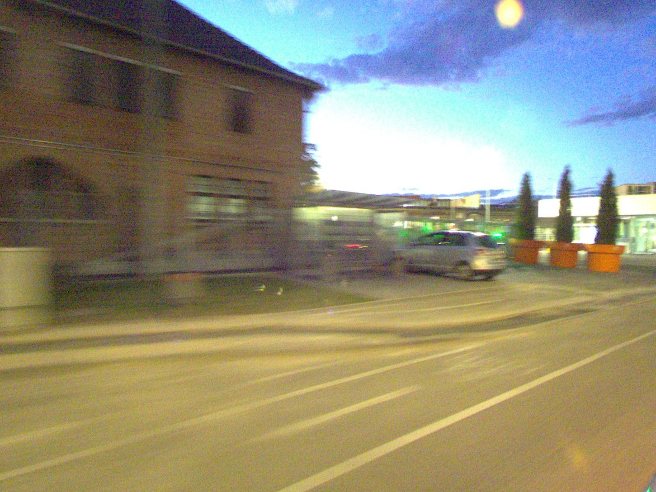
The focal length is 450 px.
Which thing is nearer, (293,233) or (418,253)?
(293,233)

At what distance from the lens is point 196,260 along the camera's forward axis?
13273 millimetres

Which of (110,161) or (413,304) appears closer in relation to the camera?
(413,304)

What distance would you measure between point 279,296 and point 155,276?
353 cm

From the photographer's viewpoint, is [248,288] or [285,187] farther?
[285,187]

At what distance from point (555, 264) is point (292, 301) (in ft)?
58.7

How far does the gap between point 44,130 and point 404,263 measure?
11.8 m

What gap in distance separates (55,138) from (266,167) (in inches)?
262

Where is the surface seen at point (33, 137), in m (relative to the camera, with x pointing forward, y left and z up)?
(11.30, 7.51, 2.66)

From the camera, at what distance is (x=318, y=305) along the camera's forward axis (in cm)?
920

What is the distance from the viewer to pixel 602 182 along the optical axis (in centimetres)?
2068

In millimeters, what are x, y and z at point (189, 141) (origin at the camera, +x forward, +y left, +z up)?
(14061, 4375, 3171)

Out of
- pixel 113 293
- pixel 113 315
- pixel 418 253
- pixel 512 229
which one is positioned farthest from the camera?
pixel 512 229

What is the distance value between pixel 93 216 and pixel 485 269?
38.5 ft

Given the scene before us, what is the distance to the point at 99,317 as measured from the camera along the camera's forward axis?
7627mm

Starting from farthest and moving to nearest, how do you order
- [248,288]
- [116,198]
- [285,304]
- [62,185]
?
[116,198], [62,185], [248,288], [285,304]

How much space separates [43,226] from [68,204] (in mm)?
836

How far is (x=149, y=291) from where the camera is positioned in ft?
32.4

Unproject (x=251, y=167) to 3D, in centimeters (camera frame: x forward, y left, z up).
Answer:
(1573, 271, 266)

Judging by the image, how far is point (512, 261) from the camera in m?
23.2

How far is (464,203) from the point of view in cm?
7190

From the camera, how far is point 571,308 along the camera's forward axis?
33.0ft

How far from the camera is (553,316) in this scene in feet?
29.8
